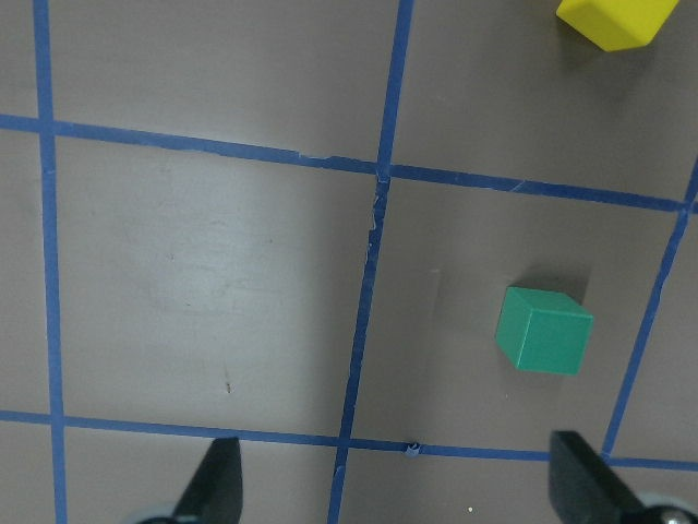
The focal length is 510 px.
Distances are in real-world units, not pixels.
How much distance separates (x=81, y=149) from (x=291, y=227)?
0.520 ft

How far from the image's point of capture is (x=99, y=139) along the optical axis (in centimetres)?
35.8

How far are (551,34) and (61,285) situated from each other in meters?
0.41

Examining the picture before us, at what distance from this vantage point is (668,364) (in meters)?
0.44

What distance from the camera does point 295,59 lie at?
350 millimetres

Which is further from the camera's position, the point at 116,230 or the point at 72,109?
the point at 116,230

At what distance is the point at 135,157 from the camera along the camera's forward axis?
36.4 cm

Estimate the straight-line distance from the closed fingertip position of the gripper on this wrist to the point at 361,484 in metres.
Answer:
0.33

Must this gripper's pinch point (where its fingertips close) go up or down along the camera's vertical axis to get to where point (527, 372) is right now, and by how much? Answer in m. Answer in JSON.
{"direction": "down", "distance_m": 0.036}

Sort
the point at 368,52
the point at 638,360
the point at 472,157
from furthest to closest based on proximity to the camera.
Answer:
the point at 638,360
the point at 472,157
the point at 368,52

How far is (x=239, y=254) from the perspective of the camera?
15.33 inches

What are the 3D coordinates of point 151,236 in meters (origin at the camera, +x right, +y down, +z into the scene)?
(-0.151, -0.021, 0.381)

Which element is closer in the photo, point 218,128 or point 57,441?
point 218,128

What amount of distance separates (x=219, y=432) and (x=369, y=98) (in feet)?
0.99

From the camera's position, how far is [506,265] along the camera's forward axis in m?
0.40

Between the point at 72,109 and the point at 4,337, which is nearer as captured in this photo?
the point at 72,109

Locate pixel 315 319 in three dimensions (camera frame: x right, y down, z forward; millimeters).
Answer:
(-29, 45, 409)

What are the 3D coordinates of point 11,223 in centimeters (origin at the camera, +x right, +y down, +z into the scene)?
(-25.2, -3.0, 37.3)

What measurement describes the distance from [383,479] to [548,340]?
202 mm

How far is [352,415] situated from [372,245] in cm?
15.3

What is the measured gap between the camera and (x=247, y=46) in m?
0.35

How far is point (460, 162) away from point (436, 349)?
0.15 meters

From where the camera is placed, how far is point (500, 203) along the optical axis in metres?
0.39

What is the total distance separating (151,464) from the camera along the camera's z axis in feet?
1.45

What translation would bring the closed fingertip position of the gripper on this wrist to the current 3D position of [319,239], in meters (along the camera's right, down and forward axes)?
(-0.038, -0.076, 0.229)

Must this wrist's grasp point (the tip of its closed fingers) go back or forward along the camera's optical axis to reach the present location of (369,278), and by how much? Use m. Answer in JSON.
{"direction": "forward", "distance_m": 0.241}

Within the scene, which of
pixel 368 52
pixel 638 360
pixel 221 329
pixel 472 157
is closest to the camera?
pixel 368 52
